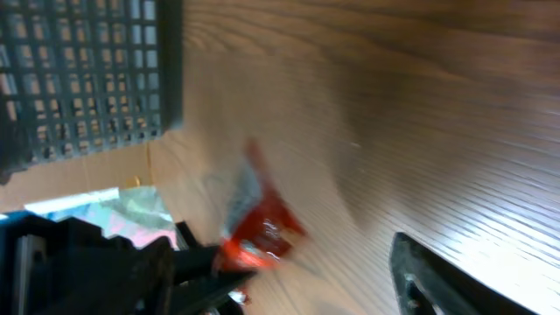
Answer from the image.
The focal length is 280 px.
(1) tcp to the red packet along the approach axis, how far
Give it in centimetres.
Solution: Something like 1.5 centimetres.
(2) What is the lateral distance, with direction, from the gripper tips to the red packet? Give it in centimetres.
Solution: 0.5 centimetres to the left, more or less.
